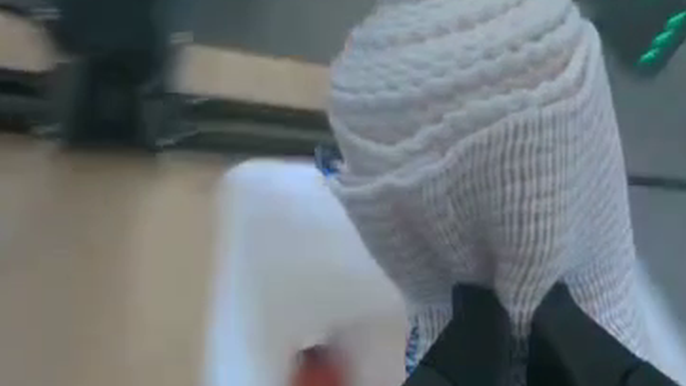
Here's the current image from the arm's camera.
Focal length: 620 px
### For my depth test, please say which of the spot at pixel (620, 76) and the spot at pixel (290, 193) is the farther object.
The spot at pixel (620, 76).

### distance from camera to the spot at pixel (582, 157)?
Around 9.8 cm.

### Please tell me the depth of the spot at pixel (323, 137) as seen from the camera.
Around 75.0 cm.

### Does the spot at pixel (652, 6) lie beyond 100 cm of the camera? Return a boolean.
True

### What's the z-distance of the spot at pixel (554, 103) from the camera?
Around 9.5 cm.

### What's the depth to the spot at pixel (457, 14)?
Around 10.0 cm.

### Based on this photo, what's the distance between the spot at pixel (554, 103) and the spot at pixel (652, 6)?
Around 350.1 cm.

